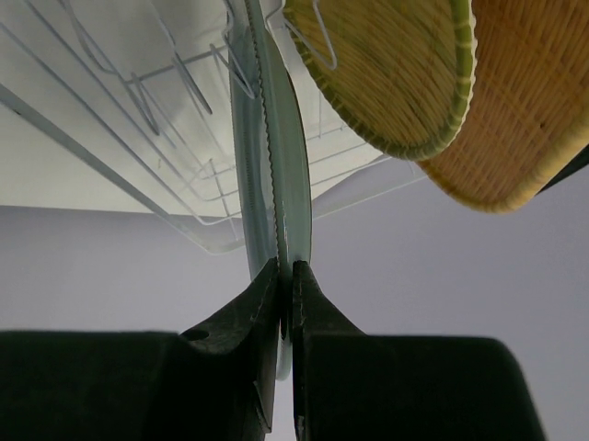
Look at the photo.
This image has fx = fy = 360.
Q1. Please tell me the depth of the round yellow woven plate near (396,74) as seen from the camera. Answer in mm. Just the number.
A1. 214

Q2. Camera distance of the dish rack near (139,110) in mm? Just the number.
A2. 330

Q3. Estimate depth: the tan woven plate near (525,120). Answer in mm. Just the number.
A3. 174

Q4. Depth comparison between the round teal-grey plate near (277,165) and point (27,119): which is farther?
A4. point (27,119)

Q5. Give me the range from the camera to point (66,144). Answer in mm. Just the number.
A5. 329

Q6. Compute the norm of the vector from the round yellow woven plate near (396,74) to point (521,75). Answer in mm. Just the number.
A6. 70

Q7. Camera distance of point (350,230) in mm? Just the number.
A7. 677

